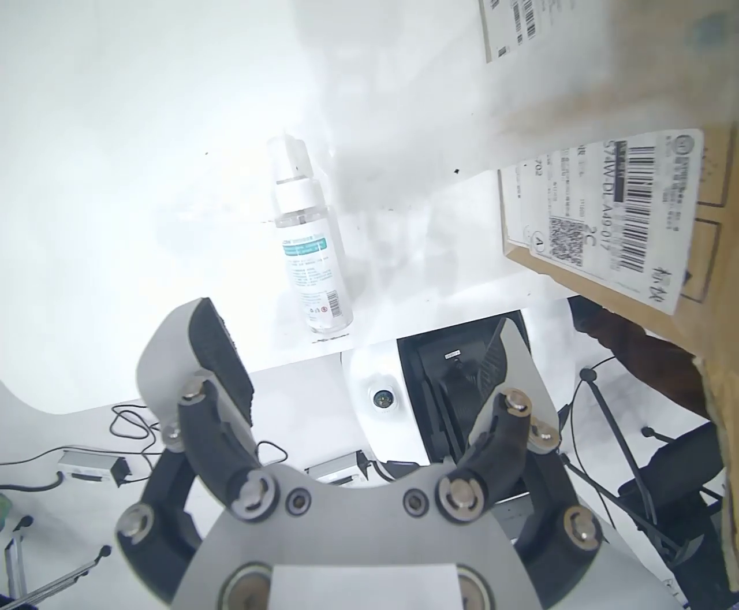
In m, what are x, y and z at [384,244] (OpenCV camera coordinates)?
(0.022, -0.054, 0.234)

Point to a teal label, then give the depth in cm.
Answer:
(308, 255), 19.4 cm

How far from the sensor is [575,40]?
11.2cm

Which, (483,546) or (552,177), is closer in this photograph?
(483,546)

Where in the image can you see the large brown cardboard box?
[606,231]

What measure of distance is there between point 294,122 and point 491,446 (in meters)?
0.220

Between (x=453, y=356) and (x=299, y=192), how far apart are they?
663 millimetres

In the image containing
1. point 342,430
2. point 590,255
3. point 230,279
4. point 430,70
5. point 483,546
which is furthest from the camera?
point 342,430

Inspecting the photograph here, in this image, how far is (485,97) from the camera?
0.627ft

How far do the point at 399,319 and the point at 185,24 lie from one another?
26.7cm

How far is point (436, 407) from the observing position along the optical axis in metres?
0.774

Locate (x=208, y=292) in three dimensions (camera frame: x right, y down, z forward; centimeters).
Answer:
(-13.2, -1.4, 23.9)

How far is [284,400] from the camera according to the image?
3.506 ft

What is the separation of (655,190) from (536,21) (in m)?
0.108

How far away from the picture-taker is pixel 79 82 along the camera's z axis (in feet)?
0.537

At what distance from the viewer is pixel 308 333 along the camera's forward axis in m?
0.265

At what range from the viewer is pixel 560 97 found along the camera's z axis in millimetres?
134

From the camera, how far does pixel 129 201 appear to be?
20.2cm
